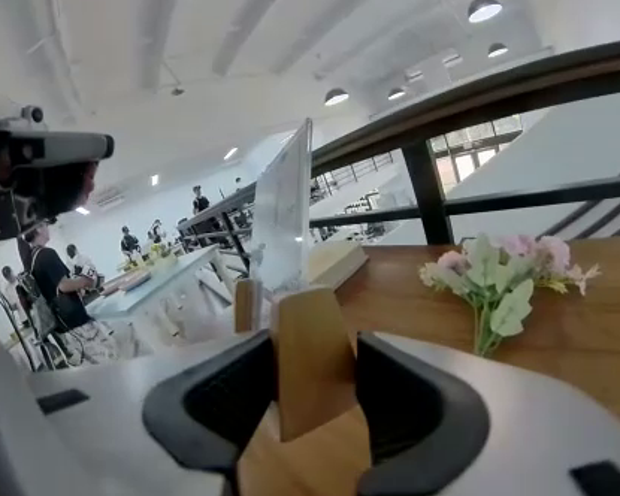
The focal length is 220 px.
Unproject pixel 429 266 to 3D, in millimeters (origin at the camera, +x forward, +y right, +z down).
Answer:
(311, 176, 31)

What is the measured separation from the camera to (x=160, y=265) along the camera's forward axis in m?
1.469

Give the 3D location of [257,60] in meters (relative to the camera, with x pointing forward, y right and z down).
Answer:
(3.800, -1.186, -3.963)

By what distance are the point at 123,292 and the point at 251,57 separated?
4.781 meters

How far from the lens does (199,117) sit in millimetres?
3840

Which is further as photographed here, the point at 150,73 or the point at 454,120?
the point at 150,73

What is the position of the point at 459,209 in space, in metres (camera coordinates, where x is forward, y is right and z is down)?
(0.425, 0.322, -0.075)

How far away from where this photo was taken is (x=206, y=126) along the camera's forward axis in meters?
3.980

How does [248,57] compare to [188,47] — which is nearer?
[188,47]

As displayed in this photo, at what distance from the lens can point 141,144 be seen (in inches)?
131.45

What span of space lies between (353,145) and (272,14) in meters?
4.201

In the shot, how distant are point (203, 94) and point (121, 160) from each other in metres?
2.067

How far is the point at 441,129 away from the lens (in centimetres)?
36.0

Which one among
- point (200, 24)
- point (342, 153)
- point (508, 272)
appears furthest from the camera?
point (200, 24)

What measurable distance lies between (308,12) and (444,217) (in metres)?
4.690

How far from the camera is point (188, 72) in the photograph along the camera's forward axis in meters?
3.292

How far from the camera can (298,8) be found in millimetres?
2579

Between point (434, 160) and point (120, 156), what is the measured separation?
4.775 m

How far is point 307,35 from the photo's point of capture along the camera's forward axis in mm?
3383

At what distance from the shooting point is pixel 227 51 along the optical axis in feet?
10.313

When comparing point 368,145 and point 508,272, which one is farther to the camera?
point 368,145

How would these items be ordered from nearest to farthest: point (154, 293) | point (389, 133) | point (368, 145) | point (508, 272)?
point (508, 272) < point (389, 133) < point (368, 145) < point (154, 293)

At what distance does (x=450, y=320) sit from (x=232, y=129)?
5134mm
